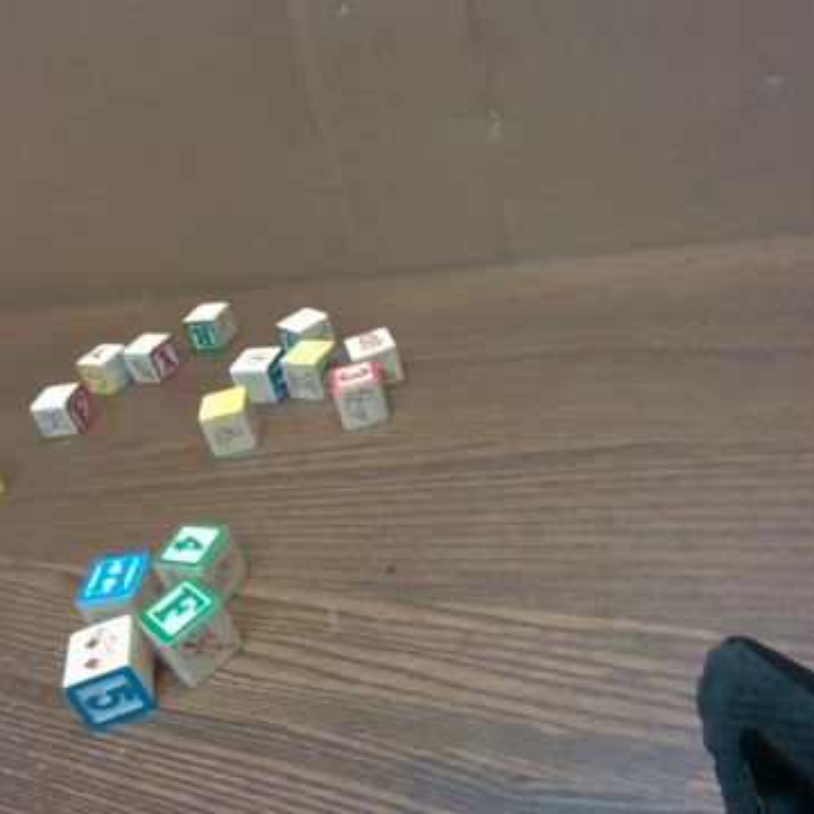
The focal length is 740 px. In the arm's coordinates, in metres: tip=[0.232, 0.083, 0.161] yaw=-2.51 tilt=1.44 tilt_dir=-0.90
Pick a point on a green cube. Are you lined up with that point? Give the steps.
Green cube: at (179, 609)
Spot straight below the gripper: below the picture
Offset right in the picture ≈ -0.118 m
Offset up in the picture ≈ 0.163 m
Picture right, in the arm's axes = (cos(yaw), sin(yaw)) = (cos(-2.51), sin(-2.51)) = (-0.807, -0.590)
Picture up, in the arm's axes = (-sin(yaw), cos(yaw)) = (0.590, -0.807)
Move = offset right × picture right + offset up × picture up = -0.118 × (-0.807, -0.590) + 0.163 × (0.590, -0.807) = (0.191, -0.062) m
New position = tip + move = (0.232, 0.083) + (0.191, -0.062) = (0.423, 0.021) m
Distance to move = √(0.191² + (-0.062)²) = 0.201 m
Lined up (within 0.02 m)? 0.201 ≥ 0.02, so no
